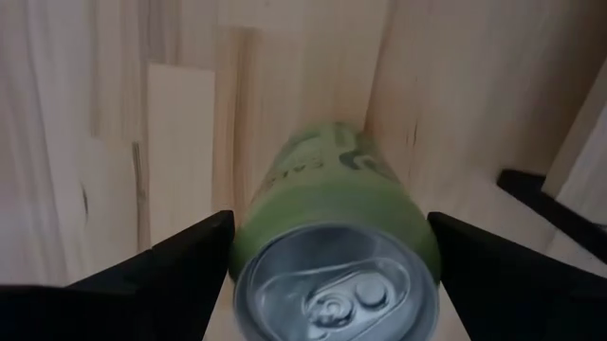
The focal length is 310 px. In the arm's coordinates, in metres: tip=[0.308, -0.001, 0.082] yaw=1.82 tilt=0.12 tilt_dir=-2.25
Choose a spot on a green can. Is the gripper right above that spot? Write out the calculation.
Green can: at (332, 200)
Where the gripper would land: (334, 226)
Error right in the picture: about -0.002 m
Error up in the picture: about 0.018 m
Picture right, in the arm's axes = (cos(yaw), sin(yaw)) = (cos(1.82), sin(1.82)) = (-0.247, 0.969)
Picture up, in the arm's axes = (-sin(yaw), cos(yaw)) = (-0.969, -0.247)
Move = error right * picture right + error up * picture up = -0.002 * (-0.247, 0.969) + 0.018 * (-0.969, -0.247) = (-0.017, -0.006) m
Goal = tip + move = (0.308, -0.001) + (-0.017, -0.006) = (0.291, -0.007) m
Distance to move = sqrt((-0.017)^2 + (-0.006)^2) = 0.018 m
Lined up (within 0.02 m)? 0.018 < 0.02, so yes
